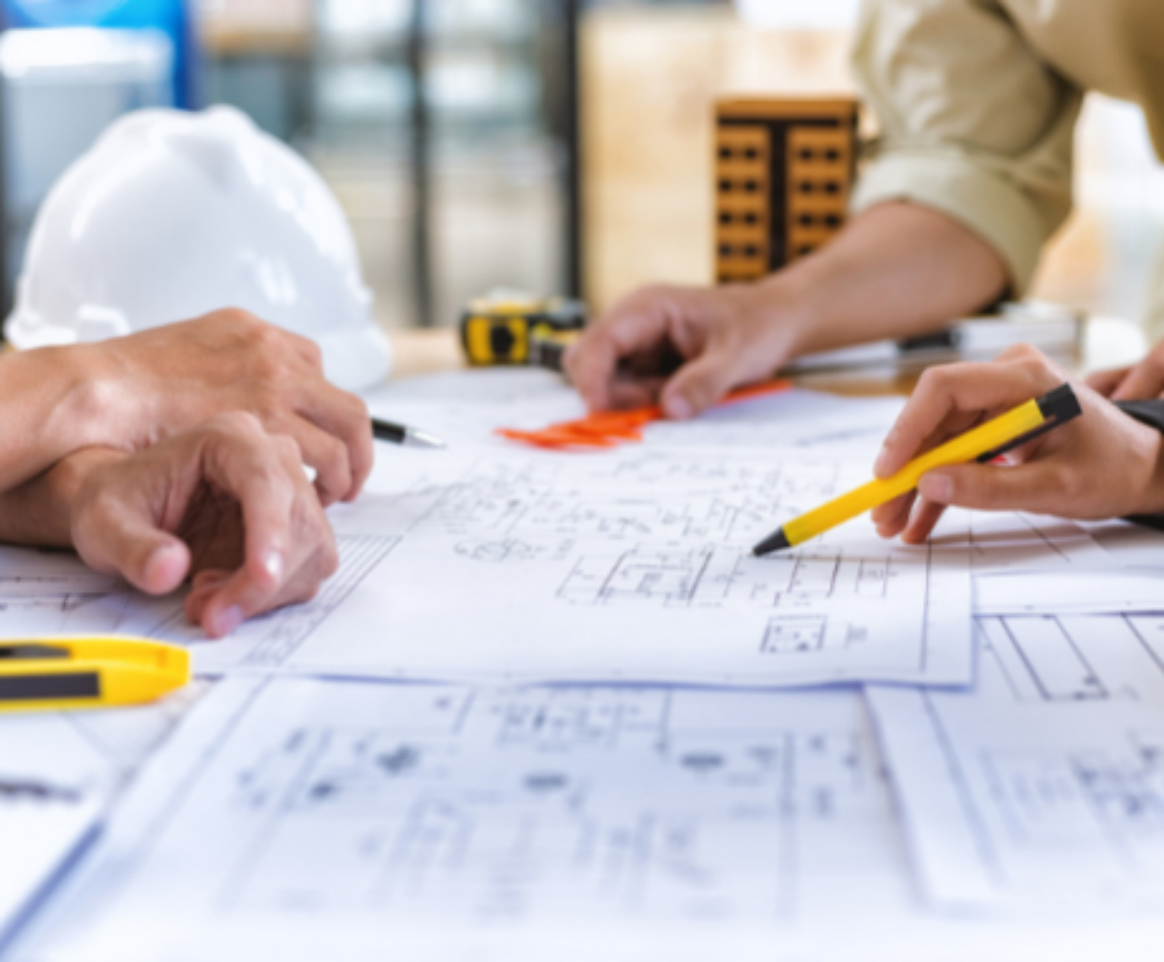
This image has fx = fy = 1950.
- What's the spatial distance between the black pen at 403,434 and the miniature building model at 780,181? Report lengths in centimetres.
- about 53.6 cm
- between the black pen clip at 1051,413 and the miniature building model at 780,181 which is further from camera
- the miniature building model
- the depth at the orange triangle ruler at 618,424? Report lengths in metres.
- about 1.153 m
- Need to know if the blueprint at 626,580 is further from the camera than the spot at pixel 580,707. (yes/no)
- yes
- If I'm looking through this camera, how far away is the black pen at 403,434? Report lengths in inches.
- about 41.3 in
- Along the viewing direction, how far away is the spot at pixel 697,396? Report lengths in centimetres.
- about 117.5 cm
